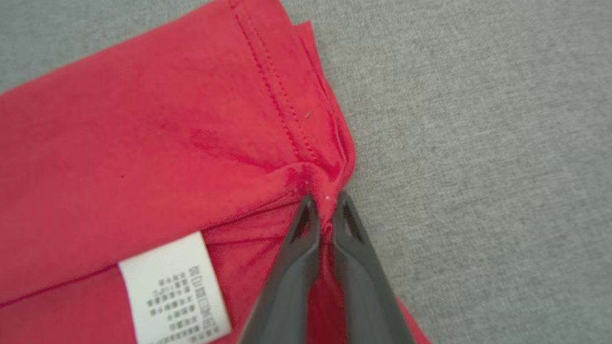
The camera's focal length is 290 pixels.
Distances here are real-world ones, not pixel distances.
### Distance, point (127,120) to point (450,181)? Tell me briefly.
I get 0.117 meters.

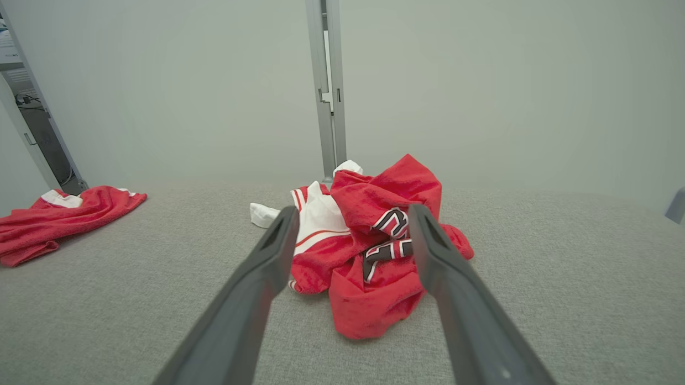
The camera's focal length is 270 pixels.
### Distance, point (459,205) to point (419,365)? Tell me briefly.
I get 0.261 meters.

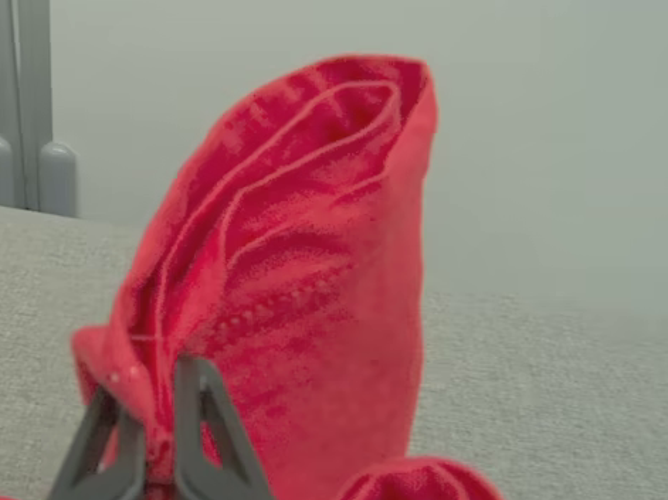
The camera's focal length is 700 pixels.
### Distance, point (655,279) to point (326,166)? Tell me briefly.
I get 0.799 meters.

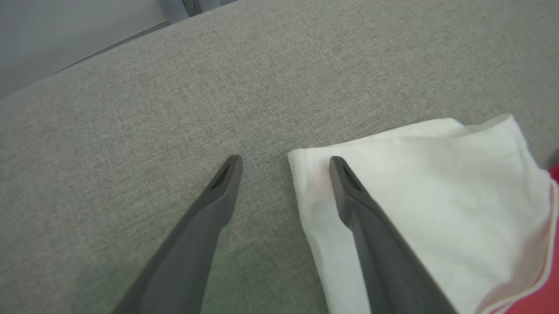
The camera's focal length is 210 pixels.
### Distance, point (61,100) to point (160,223)? Tell me briefly.
I get 0.089 meters.

